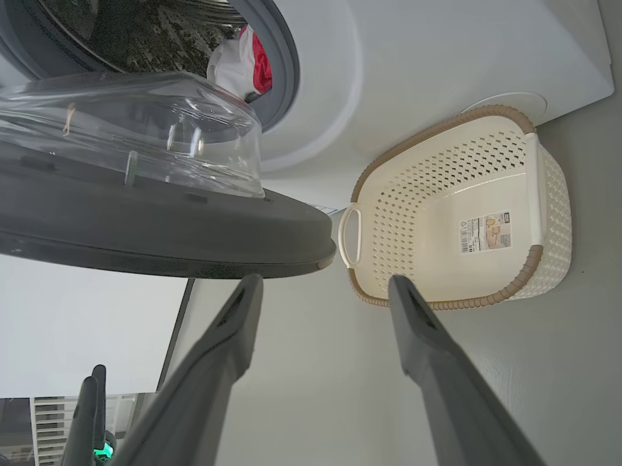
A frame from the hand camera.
(1) Distance of the gasket at pixel (282,58) from the lens (millimetres)? Just the number.
Solution: 366
(2) how much further is the drum at pixel (147,32) than the spot at pixel (464,210) from the cam
I need it in millimetres. Just the number.
Solution: 141
(3) How far back from the lens is the spot at pixel (131,22) (millimetres)? Just the number.
Solution: 644
(4) Now determine: the spot at pixel (376,337) or the spot at pixel (511,244), which is farther from the camera?
Solution: spot at pixel (376,337)
